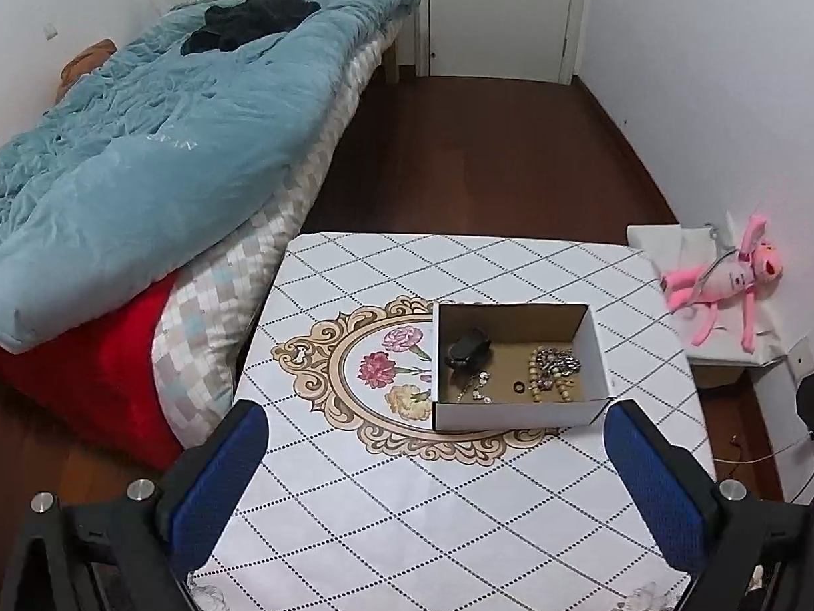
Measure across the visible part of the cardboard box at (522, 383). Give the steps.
True size ≈ 13.5 cm
Edges: (522, 304), (522, 429)
Apparent size = 429 − 304 = 125 px
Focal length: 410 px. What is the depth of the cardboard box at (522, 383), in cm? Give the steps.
Depth = focal length × true size / apparent size = 410 × 13.5 / 125 = 44.3 cm
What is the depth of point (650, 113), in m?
1.330
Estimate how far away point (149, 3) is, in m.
1.539
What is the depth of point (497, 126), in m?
1.751
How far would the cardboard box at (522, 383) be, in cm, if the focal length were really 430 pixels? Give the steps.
Depth = focal length × true size / apparent size = 430 × 13.5 / 125 = 46.4 cm
